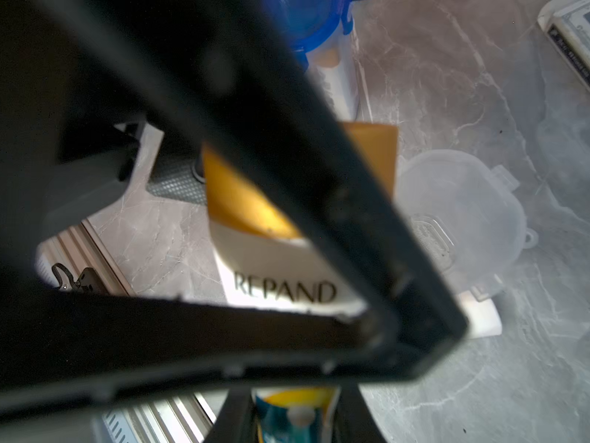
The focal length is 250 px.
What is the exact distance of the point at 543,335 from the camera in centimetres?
22.3

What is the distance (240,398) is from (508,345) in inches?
10.74

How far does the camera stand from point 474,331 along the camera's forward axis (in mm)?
238

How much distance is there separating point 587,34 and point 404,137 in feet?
0.593

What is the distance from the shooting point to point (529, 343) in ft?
0.740

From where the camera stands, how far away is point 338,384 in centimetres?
4.7

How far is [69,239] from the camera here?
0.526m

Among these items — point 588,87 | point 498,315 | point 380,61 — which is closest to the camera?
point 498,315

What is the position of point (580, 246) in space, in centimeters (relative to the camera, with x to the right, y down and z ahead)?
(25.9, 2.1, 22.6)

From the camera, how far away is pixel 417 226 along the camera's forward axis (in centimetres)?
27.9

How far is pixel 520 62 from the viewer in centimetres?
27.4

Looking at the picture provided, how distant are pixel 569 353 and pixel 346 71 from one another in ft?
1.031

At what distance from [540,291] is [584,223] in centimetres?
7.1

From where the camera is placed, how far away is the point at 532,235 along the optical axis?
0.240 meters

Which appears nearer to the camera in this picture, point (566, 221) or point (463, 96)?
point (566, 221)

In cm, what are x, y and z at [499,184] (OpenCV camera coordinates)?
(11.9, -2.0, 14.4)

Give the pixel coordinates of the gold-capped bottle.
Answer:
[281,268]

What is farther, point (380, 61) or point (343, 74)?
point (380, 61)
